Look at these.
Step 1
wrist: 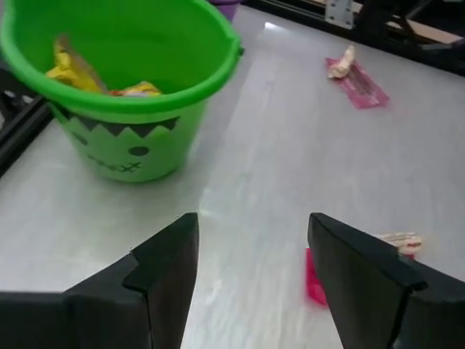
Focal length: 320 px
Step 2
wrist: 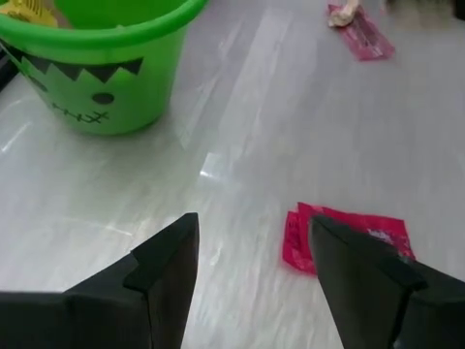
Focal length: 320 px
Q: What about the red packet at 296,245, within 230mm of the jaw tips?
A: Yes
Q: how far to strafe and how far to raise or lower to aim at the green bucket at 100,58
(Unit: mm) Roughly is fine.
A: 87mm to the left and 58mm up, then it's aligned.
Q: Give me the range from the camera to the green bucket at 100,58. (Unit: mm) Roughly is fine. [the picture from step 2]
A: It's 187mm away.
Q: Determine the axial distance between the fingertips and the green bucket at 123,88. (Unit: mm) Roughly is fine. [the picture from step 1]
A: Around 253mm to go.
